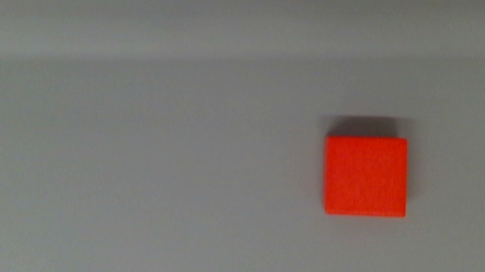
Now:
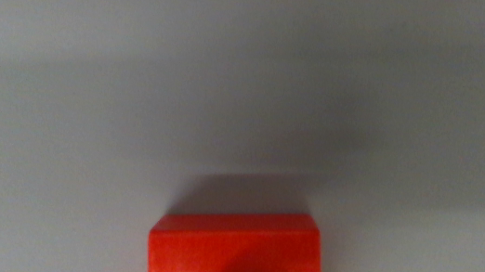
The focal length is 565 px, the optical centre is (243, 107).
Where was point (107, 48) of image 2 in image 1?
[301, 53]
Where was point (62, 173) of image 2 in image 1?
[277, 112]
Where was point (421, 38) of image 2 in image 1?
[456, 54]
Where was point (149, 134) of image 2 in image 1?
[320, 95]
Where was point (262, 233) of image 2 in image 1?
[380, 139]
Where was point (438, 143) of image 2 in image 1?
[462, 105]
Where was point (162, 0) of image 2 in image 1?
[329, 31]
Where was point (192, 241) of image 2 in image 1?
[348, 142]
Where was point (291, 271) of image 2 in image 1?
[393, 157]
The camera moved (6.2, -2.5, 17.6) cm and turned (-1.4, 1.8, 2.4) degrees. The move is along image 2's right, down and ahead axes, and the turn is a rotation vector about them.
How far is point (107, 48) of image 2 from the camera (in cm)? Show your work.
In image 1: (301, 53)
Lens distortion: small
Without the rotation = (301, 53) rotated by (1.4, -1.8, -2.4) degrees = (281, 37)
Shift in x = 281 - 107 = 174 px
Pixels from centre = 281 - 243 = 38 px
Depth = (focal length * move right - pixels from centre * move ahead) / shift = (565 * 6.2 - 38 * 17.6) / 174 = (3503 - 668.8) / 174 = 2834.2 / 174 = 16.3 cm
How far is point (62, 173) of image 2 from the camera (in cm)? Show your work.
In image 1: (277, 112)
Lens distortion: small
Without the rotation = (277, 112) rotated by (1.4, -1.8, -2.4) degrees = (259, 97)
Shift in x = 259 - 62 = 197 px
Pixels from centre = 259 - 243 = 16 px
Depth = (focal length * move right - pixels from centre * move ahead) / shift = (565 * 6.2 - 16 * 17.6) / 197 = (3503 - 281.6) / 197 = 3221.4 / 197 = 16.4 cm
